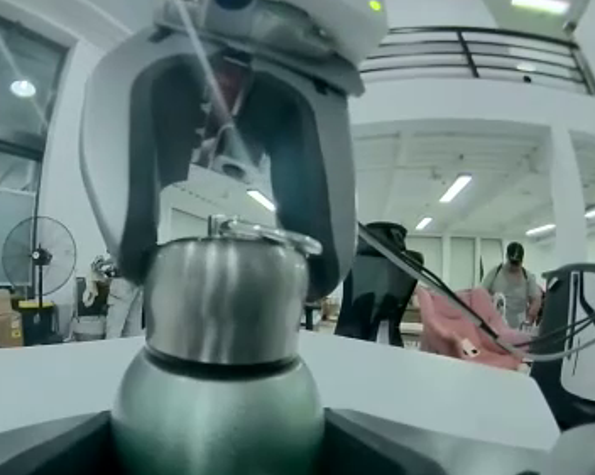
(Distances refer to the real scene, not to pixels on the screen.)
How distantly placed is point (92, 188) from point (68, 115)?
4.01m

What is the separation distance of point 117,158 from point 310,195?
0.214 feet

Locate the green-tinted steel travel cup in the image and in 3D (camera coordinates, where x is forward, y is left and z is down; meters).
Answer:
[217,413], at (0.057, 0.019, 0.048)

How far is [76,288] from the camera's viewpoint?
1973 millimetres

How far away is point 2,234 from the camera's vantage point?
1.71 m

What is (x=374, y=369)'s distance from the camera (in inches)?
13.87

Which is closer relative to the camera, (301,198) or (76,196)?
(301,198)

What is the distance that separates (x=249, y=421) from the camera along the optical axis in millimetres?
59

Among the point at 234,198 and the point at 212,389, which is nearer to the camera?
the point at 212,389

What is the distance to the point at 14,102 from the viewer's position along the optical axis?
1853mm

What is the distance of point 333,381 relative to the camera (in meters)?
0.30

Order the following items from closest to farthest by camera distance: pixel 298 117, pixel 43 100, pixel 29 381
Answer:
pixel 298 117, pixel 29 381, pixel 43 100

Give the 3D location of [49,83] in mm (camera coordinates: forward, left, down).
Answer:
(2299, 3093, -2411)

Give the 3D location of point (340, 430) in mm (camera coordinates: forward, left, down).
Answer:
(75, -19, 64)

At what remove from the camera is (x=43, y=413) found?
111mm

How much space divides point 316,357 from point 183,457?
37.7 centimetres

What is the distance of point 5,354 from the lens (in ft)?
0.59

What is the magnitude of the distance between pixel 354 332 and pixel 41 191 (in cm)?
357.1
